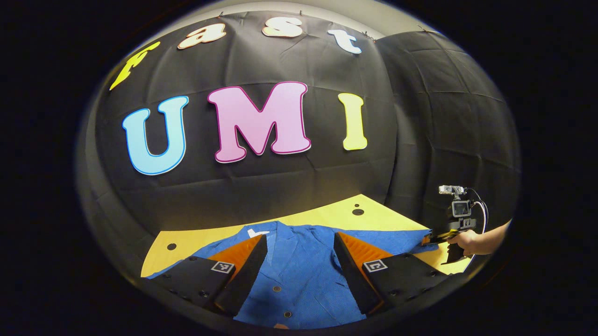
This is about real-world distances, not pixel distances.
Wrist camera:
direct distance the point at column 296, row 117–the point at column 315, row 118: 8 centimetres.
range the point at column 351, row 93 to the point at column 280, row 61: 36 centimetres.
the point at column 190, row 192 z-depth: 47 centimetres.
